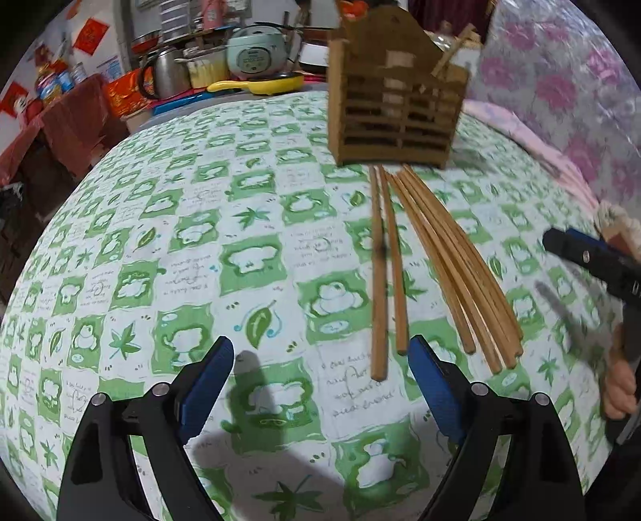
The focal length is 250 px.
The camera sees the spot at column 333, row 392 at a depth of 11.4 cm.
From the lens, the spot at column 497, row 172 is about 27.6 cm away.
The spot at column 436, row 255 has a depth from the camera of 16.7 cm.
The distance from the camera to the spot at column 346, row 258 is 16.7 cm.
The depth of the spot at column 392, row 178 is 22.9 cm.
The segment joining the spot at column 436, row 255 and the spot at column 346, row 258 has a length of 6.7 cm.
